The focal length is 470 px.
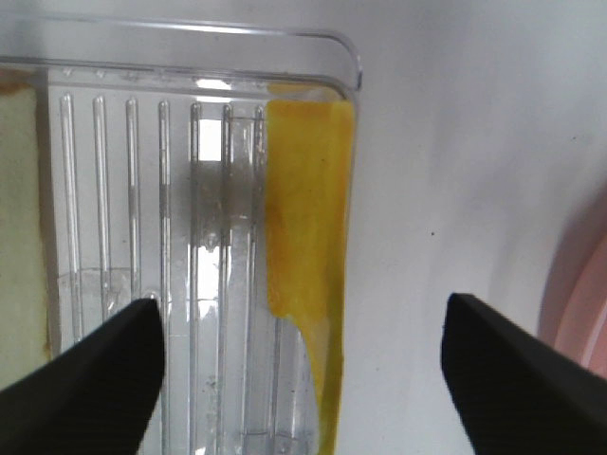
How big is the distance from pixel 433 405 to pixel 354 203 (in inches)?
3.74

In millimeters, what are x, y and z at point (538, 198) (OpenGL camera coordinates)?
(91, 3, -181)

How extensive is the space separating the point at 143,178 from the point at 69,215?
3.0 centimetres

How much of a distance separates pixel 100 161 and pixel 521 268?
0.17 m

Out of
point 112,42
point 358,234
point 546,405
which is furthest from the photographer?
point 358,234

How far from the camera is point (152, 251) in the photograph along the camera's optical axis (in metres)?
0.18

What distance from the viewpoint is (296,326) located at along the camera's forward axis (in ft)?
0.61

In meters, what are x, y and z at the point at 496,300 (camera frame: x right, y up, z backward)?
(0.078, -0.038, -0.190)

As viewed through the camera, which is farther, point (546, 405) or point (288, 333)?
point (288, 333)

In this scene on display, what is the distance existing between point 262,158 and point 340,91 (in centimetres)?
3.7

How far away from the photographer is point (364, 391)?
0.20m

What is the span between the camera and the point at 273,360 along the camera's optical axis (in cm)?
19.0

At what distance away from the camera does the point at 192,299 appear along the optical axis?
183mm

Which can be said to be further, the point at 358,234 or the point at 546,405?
the point at 358,234

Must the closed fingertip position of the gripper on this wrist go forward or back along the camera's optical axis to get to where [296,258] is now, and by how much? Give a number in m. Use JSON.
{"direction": "forward", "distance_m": 0.052}

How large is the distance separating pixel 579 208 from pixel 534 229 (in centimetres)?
1.9

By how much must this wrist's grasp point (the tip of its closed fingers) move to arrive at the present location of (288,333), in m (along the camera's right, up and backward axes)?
(-0.005, -0.019, -0.067)

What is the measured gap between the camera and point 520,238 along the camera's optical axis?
18.4 centimetres

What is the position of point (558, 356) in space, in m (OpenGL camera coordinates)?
(0.048, -0.028, -0.088)

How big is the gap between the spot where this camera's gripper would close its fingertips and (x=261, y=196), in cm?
6.6

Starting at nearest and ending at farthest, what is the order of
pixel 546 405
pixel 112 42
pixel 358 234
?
pixel 546 405 → pixel 112 42 → pixel 358 234

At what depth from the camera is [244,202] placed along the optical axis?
17.5 centimetres

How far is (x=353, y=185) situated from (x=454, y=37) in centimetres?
6.3

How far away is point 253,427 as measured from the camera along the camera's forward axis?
19.7 cm

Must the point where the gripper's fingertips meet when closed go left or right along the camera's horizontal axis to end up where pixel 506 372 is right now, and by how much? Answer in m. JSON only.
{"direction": "right", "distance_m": 0.037}

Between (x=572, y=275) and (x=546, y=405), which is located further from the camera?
(x=572, y=275)

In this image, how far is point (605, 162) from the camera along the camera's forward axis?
179 millimetres
